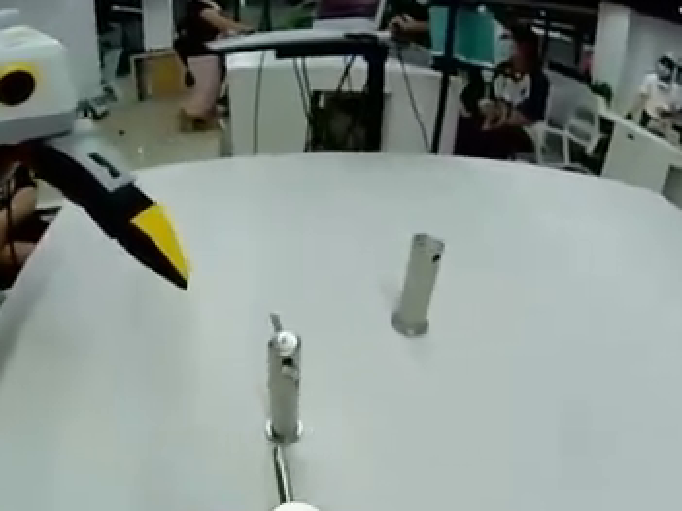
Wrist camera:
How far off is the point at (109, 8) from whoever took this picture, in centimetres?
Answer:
388.3
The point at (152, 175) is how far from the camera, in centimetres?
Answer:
48.9
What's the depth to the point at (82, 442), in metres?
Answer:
0.167
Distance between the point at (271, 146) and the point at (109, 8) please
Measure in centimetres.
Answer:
398.2
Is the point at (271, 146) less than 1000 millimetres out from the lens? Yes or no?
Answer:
no
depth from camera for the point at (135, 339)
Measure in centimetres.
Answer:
23.7
